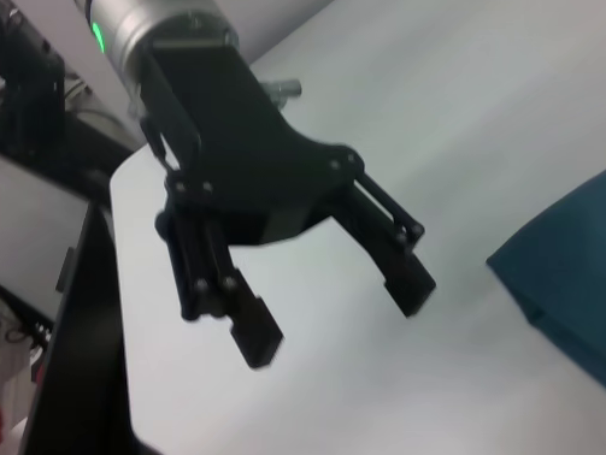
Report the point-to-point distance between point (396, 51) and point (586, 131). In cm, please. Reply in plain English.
The real-world distance between point (396, 51) and point (586, 131) is approximately 23.4 cm.
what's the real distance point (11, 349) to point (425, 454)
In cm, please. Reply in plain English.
As the crow flies, point (11, 349) to point (425, 454) is 194.3 cm.
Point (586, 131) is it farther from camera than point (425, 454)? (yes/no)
yes
